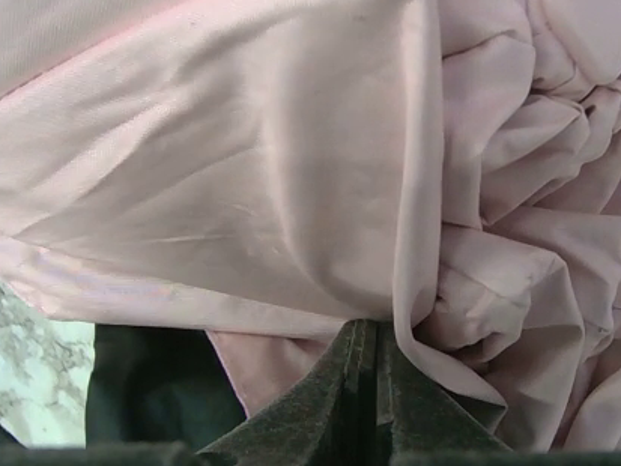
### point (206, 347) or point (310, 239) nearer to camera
Point (310, 239)

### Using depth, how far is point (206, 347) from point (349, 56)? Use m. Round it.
About 0.08 m

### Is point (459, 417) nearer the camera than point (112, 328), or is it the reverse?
Point (459, 417)

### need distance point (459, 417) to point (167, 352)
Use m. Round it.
About 0.08 m

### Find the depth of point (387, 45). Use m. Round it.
About 0.08 m

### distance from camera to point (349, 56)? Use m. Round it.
About 0.09 m

